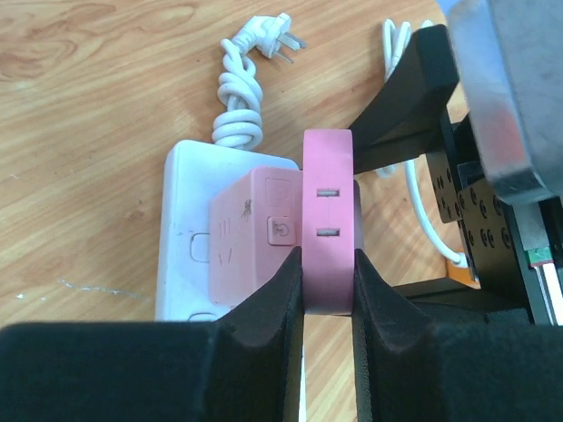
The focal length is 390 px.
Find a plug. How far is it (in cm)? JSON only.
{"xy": [265, 34], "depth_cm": 27.6}
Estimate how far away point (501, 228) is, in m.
0.120
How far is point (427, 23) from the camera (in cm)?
36.0
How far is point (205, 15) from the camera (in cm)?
27.7
